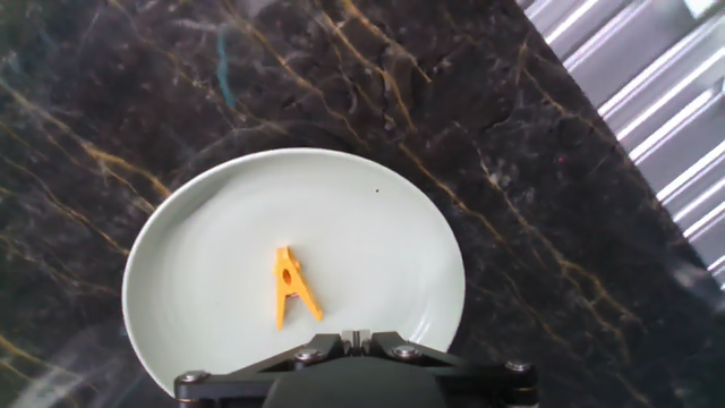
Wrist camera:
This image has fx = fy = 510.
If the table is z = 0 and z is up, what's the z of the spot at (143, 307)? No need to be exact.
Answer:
2 centimetres
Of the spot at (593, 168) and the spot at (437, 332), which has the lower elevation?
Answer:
The spot at (593, 168)
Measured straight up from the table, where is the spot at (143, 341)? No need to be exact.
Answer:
3 centimetres
